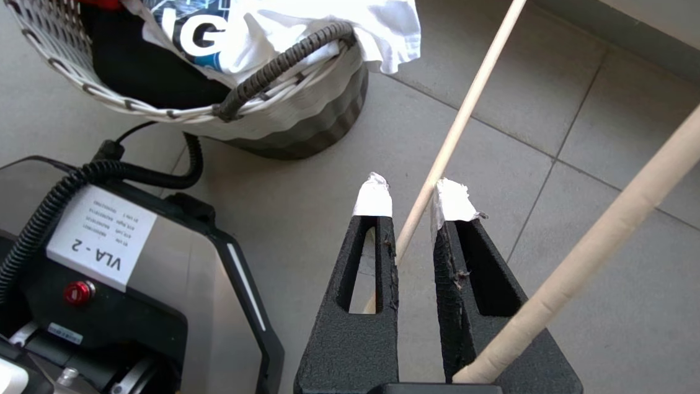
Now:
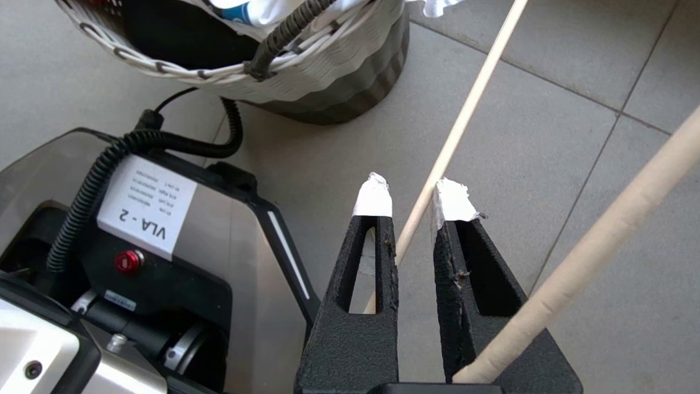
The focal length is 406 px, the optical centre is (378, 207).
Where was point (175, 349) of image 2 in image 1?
[121, 384]
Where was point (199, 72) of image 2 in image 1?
[169, 112]
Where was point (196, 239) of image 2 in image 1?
[152, 271]
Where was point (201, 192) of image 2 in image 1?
[161, 224]
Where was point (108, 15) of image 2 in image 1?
[77, 51]
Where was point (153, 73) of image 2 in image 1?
[121, 109]
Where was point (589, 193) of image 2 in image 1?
[529, 230]
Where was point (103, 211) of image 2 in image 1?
[55, 241]
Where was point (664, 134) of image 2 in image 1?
[592, 179]
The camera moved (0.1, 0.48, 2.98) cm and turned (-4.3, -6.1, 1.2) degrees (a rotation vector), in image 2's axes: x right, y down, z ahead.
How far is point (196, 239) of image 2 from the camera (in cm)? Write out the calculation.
In image 1: (152, 271)
Lens distortion: small
Without the rotation = (152, 271) rotated by (4.3, 6.1, -1.2) degrees = (208, 242)
Shift in x = 208 - 196 = 12 px
Pixels from centre = 208 - 378 = -170 px
Depth = (focal length × move right - pixels from centre × move ahead) / shift = (406 × 0.1 - (-170) × 2.98) / 12 = (40.6 - (-506.6)) / 12 = 547.2 / 12 = 45.6 cm
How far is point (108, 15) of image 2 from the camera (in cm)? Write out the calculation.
In image 1: (77, 51)
Lens distortion: small
Without the rotation = (77, 51) rotated by (4.3, 6.1, -1.2) degrees = (128, 33)
Shift in x = 128 - 108 = 20 px
Pixels from centre = 128 - 378 = -250 px
Depth = (focal length × move right - pixels from centre × move ahead) / shift = (406 × 0.1 - (-250) × 2.98) / 20 = (40.6 - (-745)) / 20 = 785.6 / 20 = 39.3 cm
